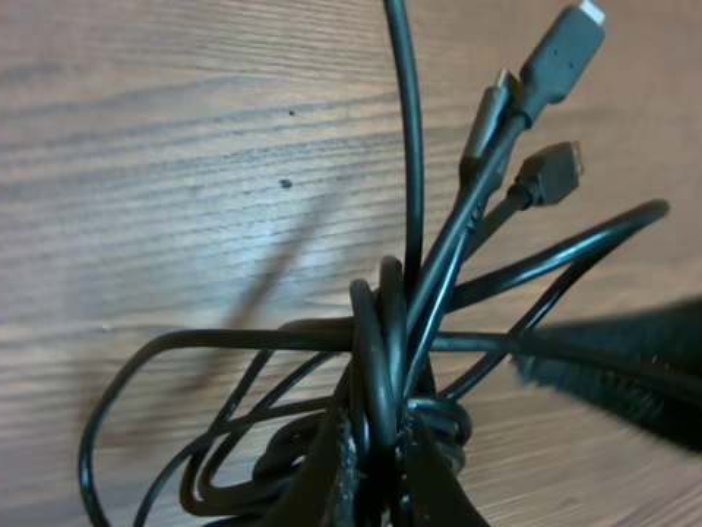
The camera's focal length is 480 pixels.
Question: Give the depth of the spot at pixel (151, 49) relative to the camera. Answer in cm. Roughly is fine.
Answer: It's roughly 24 cm from the lens.

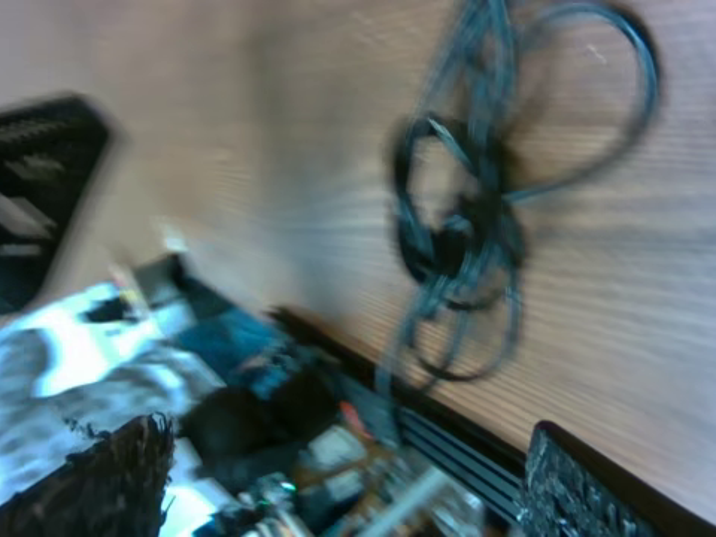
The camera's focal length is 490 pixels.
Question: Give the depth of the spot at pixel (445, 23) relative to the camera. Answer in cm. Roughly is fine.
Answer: It's roughly 22 cm from the lens.

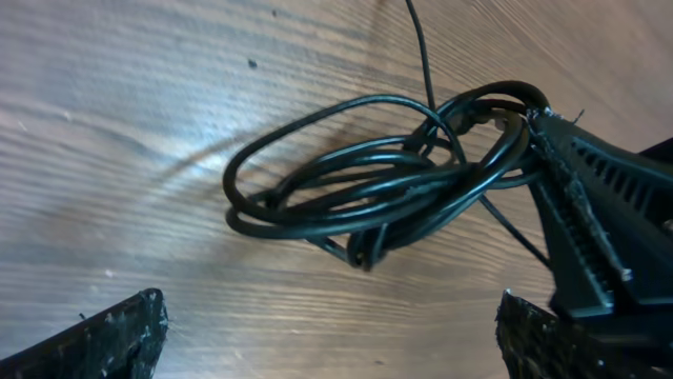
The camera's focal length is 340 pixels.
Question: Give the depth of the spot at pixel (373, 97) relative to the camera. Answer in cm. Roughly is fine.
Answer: It's roughly 28 cm from the lens.

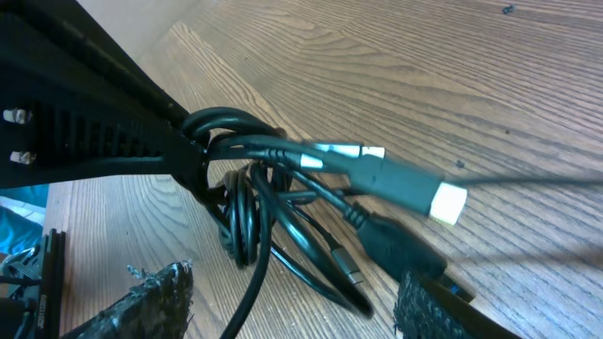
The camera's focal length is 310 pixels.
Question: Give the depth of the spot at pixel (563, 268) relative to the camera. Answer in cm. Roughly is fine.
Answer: It's roughly 17 cm from the lens.

